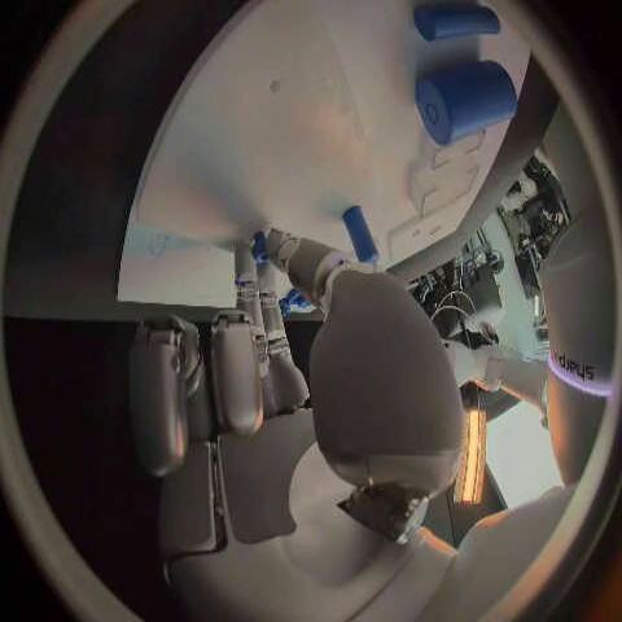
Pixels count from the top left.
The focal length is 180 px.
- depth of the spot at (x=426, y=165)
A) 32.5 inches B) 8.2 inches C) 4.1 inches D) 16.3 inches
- C)
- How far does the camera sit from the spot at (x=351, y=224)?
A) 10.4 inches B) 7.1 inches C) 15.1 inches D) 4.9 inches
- D)
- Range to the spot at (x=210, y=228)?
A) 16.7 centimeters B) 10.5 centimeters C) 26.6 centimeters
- B)
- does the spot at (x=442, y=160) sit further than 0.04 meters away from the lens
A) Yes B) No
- A)
